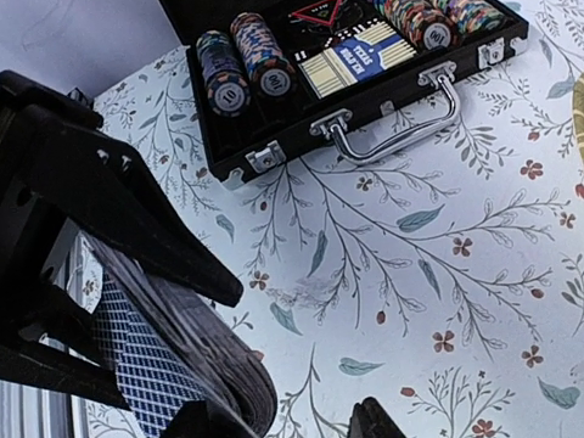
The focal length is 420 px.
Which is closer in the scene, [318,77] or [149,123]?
[318,77]

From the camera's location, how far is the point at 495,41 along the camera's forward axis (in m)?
0.287

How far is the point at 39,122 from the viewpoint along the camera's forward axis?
0.100 metres

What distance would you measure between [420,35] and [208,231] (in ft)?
0.790

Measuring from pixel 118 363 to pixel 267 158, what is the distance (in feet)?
0.711

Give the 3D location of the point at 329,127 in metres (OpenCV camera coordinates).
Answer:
(0.028, -0.070, 0.310)

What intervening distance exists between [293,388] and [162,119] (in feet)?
1.052

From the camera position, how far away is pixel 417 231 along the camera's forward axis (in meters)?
0.267

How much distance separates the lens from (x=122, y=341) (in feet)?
0.410

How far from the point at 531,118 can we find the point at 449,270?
0.463 ft

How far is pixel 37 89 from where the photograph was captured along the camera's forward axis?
0.354 feet

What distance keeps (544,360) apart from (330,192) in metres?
0.189

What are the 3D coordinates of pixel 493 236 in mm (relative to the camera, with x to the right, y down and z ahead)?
(129, 12, 246)

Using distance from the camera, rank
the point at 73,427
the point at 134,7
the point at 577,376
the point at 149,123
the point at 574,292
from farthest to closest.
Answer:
the point at 134,7 → the point at 149,123 → the point at 73,427 → the point at 574,292 → the point at 577,376

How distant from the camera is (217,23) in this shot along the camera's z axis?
0.432m

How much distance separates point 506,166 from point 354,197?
4.47 inches

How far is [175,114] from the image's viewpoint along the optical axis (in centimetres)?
42.7

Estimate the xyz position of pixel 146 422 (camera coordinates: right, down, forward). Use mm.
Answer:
(-43, 61, 108)

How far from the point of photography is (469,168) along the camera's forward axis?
0.276m

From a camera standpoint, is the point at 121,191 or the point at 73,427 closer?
the point at 121,191

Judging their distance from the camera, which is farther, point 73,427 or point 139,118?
point 139,118

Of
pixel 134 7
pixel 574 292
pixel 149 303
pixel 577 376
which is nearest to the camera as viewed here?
pixel 149 303

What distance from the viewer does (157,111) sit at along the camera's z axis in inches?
17.56
